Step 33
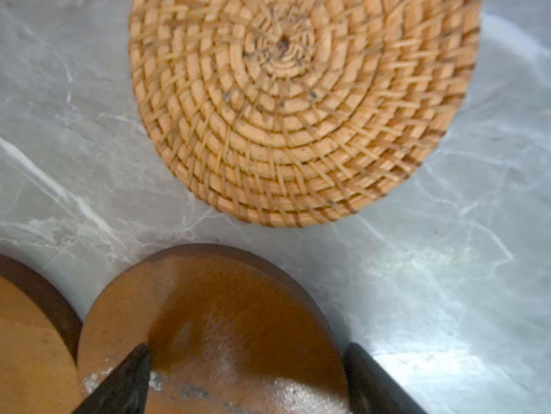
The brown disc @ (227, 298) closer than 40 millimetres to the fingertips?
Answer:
Yep
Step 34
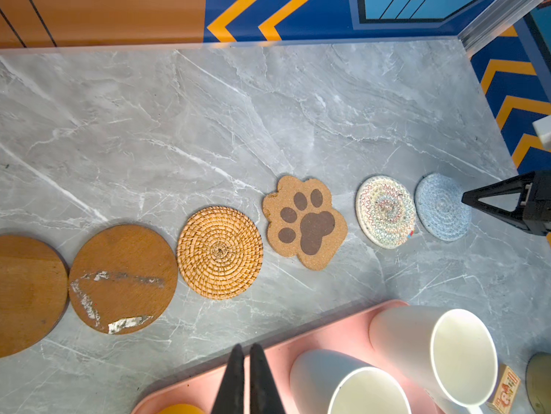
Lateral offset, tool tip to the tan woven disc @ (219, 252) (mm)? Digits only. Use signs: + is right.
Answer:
-32
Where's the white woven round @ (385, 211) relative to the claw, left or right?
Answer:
right
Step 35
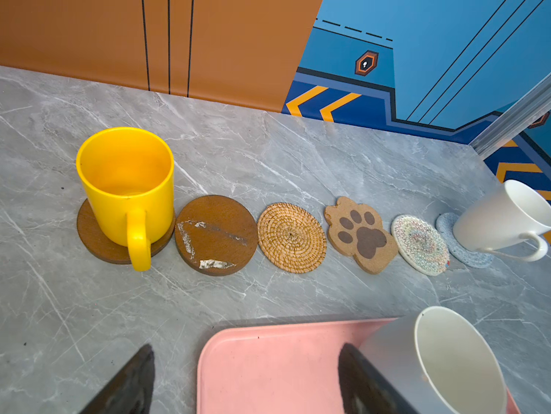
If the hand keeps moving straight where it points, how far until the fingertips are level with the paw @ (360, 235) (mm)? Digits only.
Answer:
274
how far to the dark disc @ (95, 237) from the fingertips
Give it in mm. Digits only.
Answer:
255
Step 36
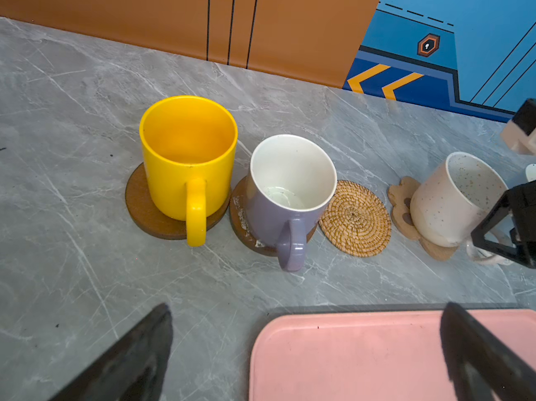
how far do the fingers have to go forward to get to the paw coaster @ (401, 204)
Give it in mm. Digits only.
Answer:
277
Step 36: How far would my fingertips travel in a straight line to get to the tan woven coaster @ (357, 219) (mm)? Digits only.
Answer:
289
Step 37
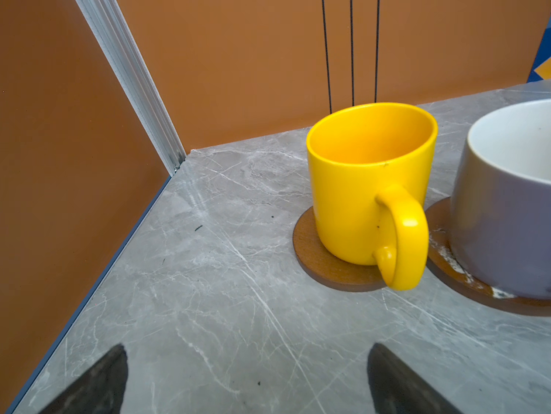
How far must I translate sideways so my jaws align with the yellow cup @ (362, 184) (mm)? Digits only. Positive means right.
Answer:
72
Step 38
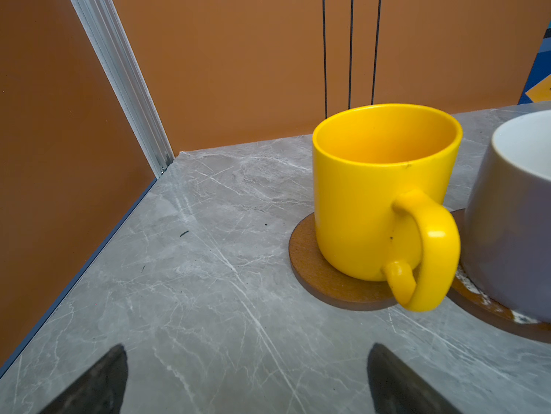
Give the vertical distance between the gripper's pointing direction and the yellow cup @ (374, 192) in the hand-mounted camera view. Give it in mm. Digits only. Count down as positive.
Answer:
-38
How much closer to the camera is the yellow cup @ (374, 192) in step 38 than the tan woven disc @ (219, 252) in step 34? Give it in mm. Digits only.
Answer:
171
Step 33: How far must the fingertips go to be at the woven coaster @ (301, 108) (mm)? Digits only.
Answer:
87
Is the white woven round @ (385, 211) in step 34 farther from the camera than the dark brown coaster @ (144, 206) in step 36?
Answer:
Yep
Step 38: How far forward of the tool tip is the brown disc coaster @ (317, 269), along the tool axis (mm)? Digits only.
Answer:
107
